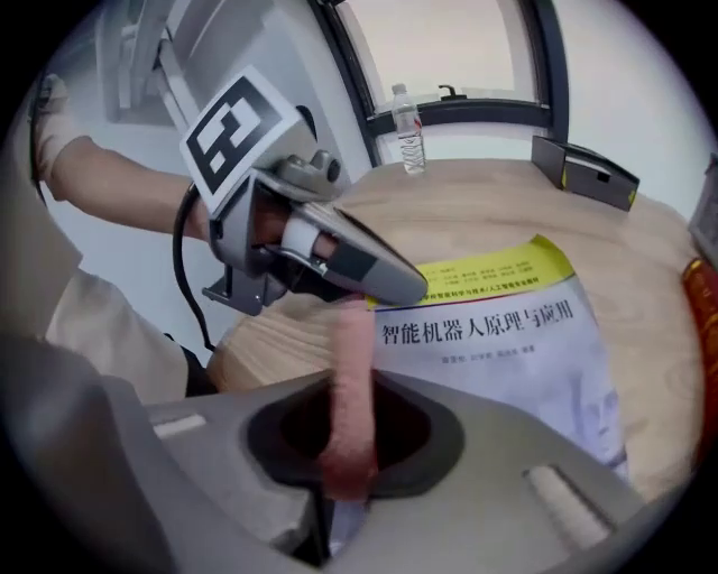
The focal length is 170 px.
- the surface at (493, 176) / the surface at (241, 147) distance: 0.45 m
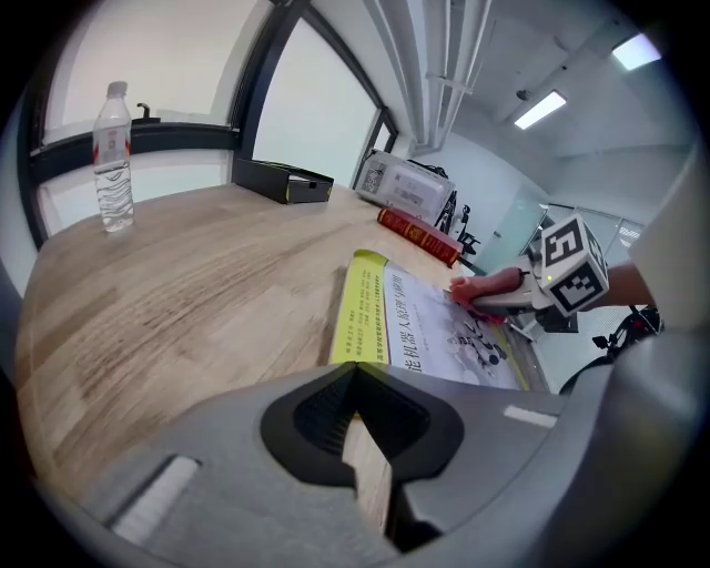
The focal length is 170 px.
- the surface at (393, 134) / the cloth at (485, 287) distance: 3.32 m
